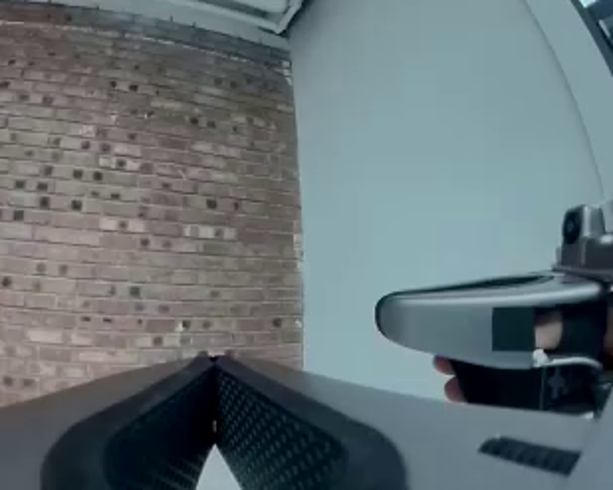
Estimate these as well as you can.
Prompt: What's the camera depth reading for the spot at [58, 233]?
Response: Estimated at 30.1 in.

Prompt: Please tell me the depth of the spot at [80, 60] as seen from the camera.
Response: The depth is 32.9 in.

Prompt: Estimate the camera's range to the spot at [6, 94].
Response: 25.8 in, roughly.

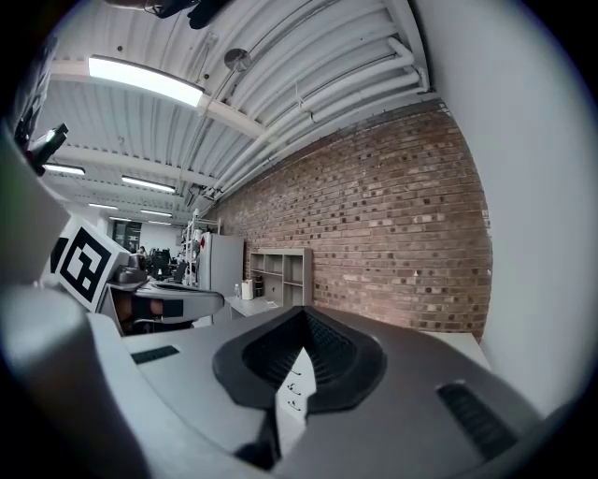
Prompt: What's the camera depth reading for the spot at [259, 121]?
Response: Estimated at 55.8 in.

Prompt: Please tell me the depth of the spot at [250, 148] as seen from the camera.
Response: The depth is 56.3 in.

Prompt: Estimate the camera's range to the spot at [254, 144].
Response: 54.4 in, roughly.

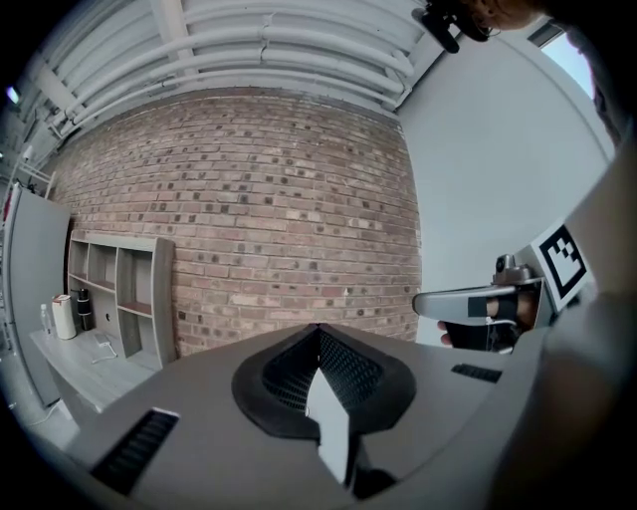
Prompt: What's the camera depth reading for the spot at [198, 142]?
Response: Estimated at 23.1 in.

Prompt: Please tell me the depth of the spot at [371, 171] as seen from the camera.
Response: The depth is 32.4 in.

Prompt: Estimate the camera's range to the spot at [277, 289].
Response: 25.2 in, roughly.

